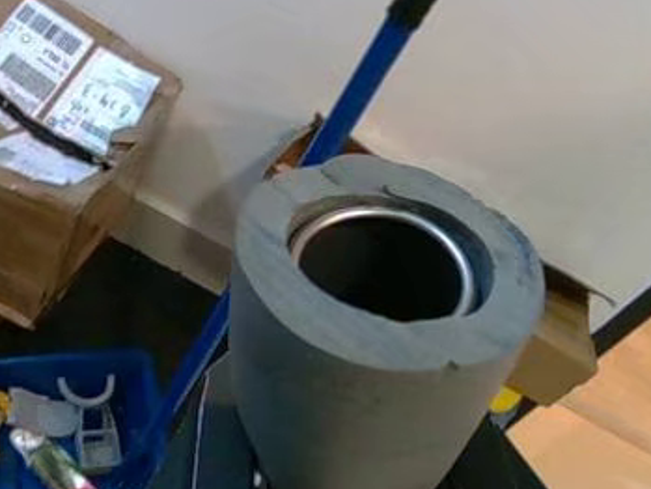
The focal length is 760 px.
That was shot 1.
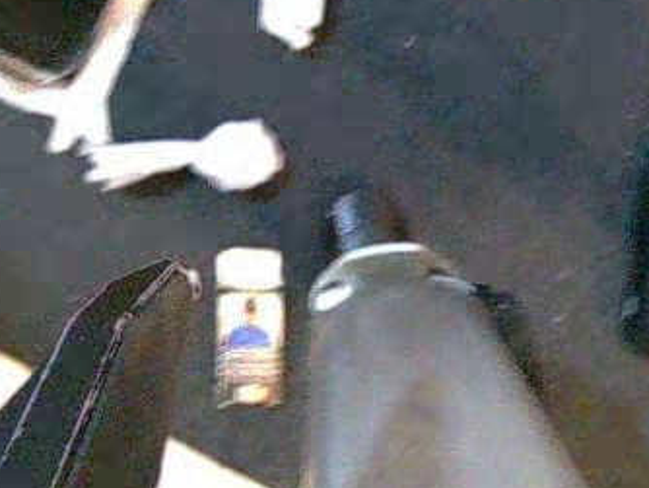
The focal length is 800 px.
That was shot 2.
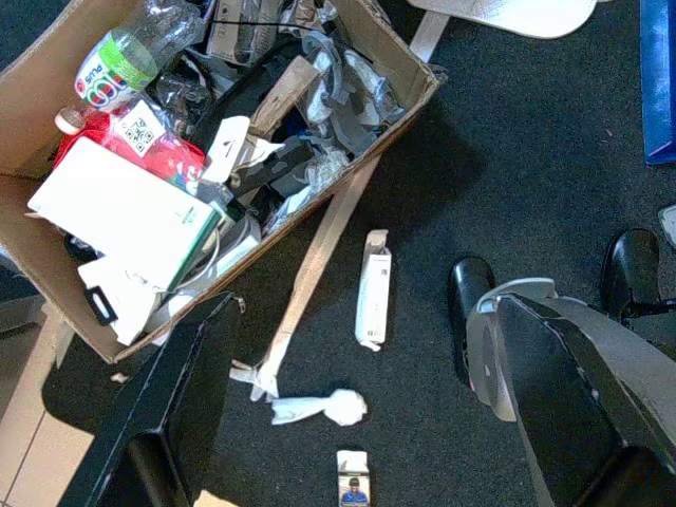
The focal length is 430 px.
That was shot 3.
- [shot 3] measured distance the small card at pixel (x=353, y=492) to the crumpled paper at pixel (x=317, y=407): 14.1 centimetres.
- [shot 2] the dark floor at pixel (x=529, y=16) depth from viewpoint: 60.8 centimetres.
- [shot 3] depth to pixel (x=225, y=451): 65.8 centimetres.
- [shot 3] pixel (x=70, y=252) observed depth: 53.6 centimetres.
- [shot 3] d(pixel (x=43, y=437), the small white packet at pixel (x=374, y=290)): 60.0 centimetres.
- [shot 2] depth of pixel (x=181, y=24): 60.4 centimetres.
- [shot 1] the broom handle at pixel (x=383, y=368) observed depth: 6.0 centimetres.
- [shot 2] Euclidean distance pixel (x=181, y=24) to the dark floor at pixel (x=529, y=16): 27.7 centimetres.
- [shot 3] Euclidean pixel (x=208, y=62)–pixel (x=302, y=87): 12.3 centimetres.
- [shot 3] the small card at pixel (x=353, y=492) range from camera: 63.0 centimetres.
